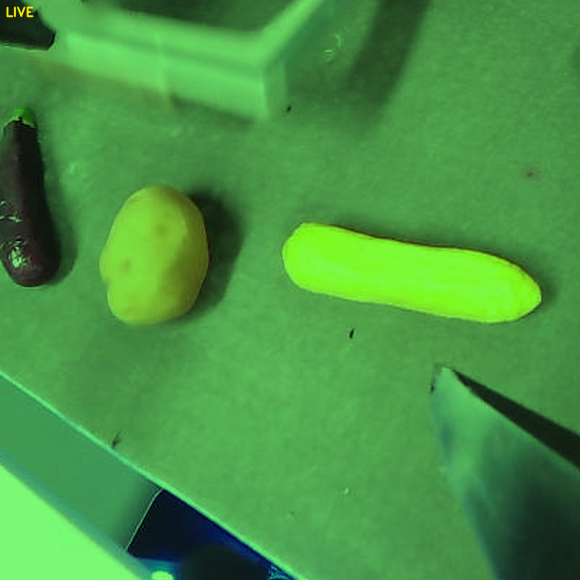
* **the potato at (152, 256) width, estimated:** 6.6 cm
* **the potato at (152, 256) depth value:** 37.8 cm
